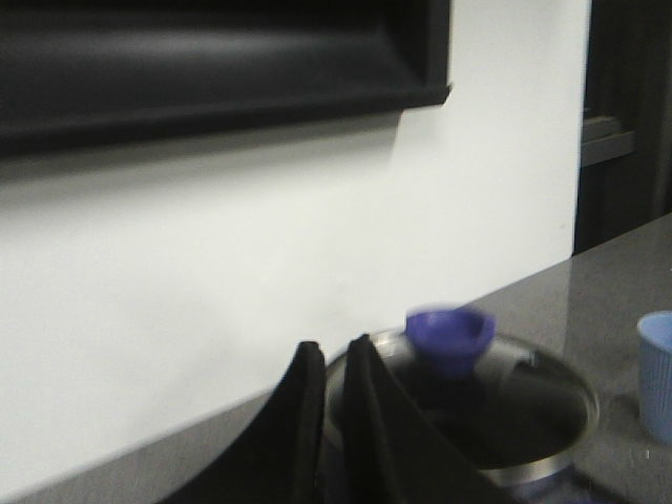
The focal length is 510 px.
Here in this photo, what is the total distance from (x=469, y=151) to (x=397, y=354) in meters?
0.403

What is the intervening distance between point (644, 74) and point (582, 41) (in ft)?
2.919

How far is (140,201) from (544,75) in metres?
0.576

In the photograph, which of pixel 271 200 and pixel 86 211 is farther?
pixel 271 200

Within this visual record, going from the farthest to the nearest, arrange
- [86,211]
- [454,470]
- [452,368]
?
1. [86,211]
2. [452,368]
3. [454,470]

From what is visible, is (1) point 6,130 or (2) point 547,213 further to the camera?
(2) point 547,213

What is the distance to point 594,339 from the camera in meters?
0.641

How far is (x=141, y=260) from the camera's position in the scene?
46.3 centimetres

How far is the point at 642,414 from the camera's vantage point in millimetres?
499

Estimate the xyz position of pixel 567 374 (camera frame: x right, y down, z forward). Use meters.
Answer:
(0.149, 0.094, 0.335)

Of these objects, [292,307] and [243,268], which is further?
[292,307]

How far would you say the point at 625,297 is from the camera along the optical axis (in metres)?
0.738

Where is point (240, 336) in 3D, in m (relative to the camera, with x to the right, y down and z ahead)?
(-0.102, 0.115, 0.548)

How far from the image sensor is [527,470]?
0.255 m

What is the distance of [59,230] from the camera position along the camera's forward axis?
41.8 centimetres

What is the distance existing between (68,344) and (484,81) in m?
0.554

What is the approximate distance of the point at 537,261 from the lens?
0.849 metres

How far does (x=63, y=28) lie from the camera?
14.19 inches

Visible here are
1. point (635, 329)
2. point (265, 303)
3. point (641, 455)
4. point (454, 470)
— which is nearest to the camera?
point (454, 470)

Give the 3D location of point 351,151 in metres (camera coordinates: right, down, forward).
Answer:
(0.016, -0.086, 0.573)

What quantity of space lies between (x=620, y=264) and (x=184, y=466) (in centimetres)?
72.7

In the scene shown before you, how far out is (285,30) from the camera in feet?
1.514

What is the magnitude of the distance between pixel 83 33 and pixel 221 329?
11.70 inches
